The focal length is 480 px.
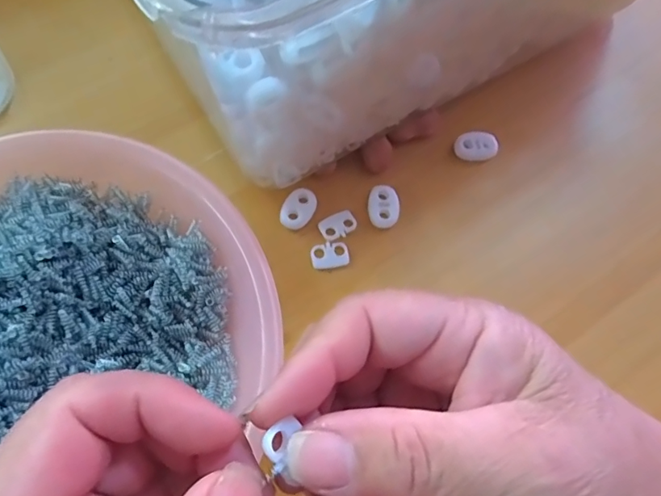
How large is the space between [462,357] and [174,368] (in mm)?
125

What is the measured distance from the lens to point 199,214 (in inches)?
8.36

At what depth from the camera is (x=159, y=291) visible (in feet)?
0.676

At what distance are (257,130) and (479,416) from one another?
12.5 centimetres

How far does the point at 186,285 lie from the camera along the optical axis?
0.206m

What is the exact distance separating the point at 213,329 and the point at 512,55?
0.202 meters

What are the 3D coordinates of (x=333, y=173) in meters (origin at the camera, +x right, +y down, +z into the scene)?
(0.001, -0.038, 0.249)

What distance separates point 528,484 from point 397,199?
0.155m

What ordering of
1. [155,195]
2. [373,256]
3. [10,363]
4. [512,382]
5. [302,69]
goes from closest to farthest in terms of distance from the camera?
[512,382], [302,69], [10,363], [155,195], [373,256]

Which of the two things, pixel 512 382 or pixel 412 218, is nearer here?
pixel 512 382

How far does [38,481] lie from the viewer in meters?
0.097

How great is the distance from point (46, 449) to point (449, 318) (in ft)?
0.337

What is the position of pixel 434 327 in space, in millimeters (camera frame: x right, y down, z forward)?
(28, 22, 135)

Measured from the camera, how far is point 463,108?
0.264 m

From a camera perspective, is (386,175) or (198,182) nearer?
(198,182)

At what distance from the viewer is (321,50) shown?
0.484ft

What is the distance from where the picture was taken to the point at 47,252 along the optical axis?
0.632 ft

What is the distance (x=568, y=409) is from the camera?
12.7 cm

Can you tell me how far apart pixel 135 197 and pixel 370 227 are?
114 mm

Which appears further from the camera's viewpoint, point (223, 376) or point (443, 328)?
point (223, 376)

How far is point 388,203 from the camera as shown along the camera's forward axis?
246 millimetres

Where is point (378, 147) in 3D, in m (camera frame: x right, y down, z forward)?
(0.024, -0.052, 0.252)

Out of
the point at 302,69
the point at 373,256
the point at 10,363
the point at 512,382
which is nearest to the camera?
the point at 512,382
